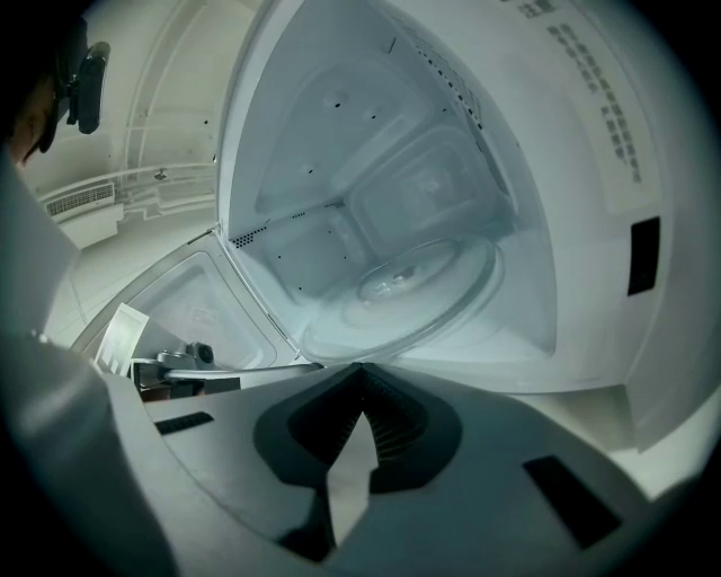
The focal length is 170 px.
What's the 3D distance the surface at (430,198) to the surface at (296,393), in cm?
32.7 cm
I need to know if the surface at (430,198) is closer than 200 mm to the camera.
nope
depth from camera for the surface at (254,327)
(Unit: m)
0.219 m
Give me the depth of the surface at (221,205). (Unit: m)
0.153 m
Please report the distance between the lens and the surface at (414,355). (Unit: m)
0.098 m
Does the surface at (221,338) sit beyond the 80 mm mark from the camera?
yep
